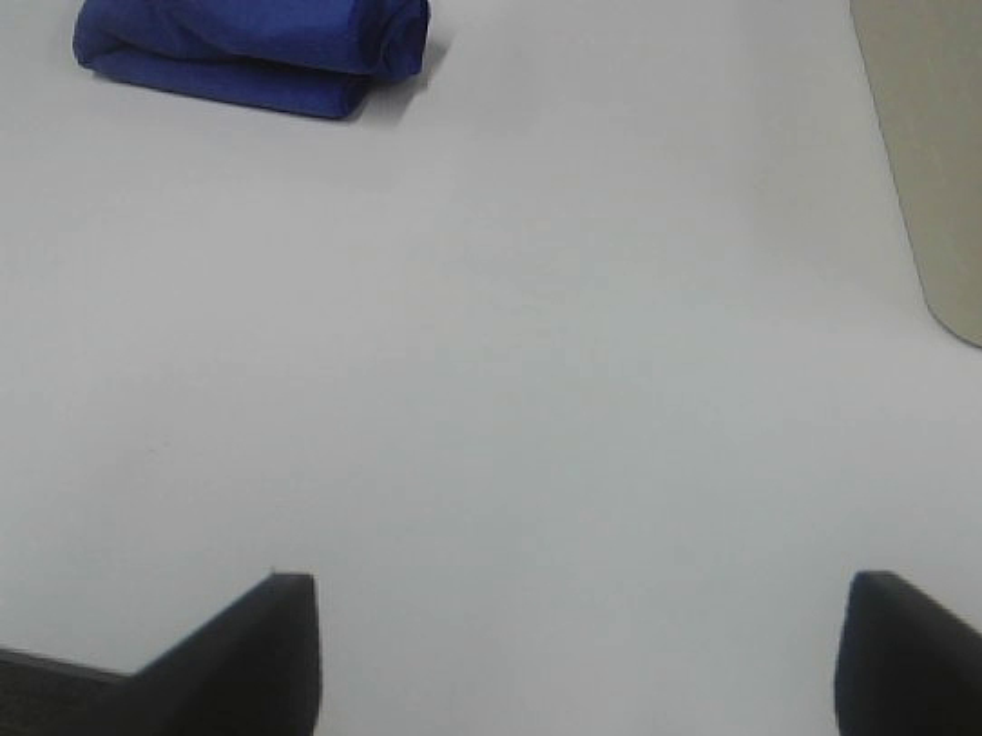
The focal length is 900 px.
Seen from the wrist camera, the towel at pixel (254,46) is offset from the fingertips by 14.8 cm left.
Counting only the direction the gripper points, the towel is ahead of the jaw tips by 37.2 cm.
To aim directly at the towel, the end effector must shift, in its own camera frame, up.
